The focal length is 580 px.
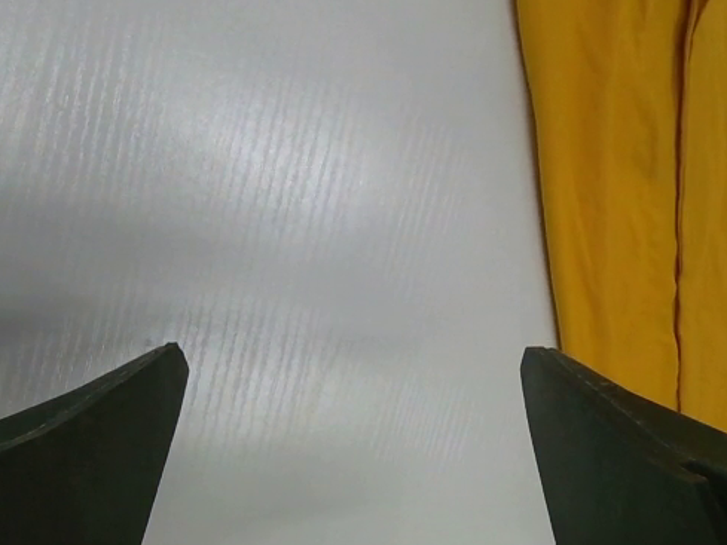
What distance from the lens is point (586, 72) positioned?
0.272 metres

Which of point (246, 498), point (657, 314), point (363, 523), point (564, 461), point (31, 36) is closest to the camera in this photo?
point (564, 461)

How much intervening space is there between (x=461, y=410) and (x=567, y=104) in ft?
0.490

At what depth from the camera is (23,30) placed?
148mm

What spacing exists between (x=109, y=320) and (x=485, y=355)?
167mm

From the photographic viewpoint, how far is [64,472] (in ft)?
0.298

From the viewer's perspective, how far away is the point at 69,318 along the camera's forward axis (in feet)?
0.539

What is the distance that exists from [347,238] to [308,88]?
5.4 cm

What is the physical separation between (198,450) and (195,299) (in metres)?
0.052

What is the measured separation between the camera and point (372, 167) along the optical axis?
0.216 meters

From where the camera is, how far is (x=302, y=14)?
19.1cm

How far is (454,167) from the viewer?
0.240 meters

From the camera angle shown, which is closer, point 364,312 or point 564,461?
point 564,461

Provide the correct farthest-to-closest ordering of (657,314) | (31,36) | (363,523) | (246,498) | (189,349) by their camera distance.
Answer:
(657,314)
(363,523)
(246,498)
(189,349)
(31,36)

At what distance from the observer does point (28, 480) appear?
8.1 centimetres

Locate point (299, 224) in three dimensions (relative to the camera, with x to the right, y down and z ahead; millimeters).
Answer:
(-22, -16, 202)

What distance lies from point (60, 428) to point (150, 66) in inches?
4.42

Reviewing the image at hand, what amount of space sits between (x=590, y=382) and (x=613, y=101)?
0.736 feet

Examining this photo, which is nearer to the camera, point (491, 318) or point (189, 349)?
point (189, 349)

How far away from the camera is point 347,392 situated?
226 mm

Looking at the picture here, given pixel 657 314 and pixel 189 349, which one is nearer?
pixel 189 349

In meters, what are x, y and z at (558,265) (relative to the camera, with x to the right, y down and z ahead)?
(0.097, -0.004, 0.286)

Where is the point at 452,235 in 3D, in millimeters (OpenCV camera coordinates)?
(38, -16, 246)
